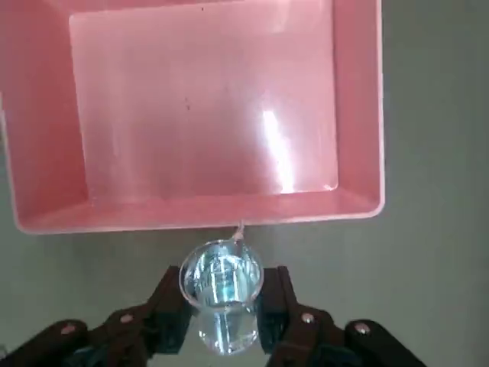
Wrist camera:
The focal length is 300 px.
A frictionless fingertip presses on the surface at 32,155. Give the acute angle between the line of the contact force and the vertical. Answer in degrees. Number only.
88
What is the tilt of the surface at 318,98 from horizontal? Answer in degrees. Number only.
0
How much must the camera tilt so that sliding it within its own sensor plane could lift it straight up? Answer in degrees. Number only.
84
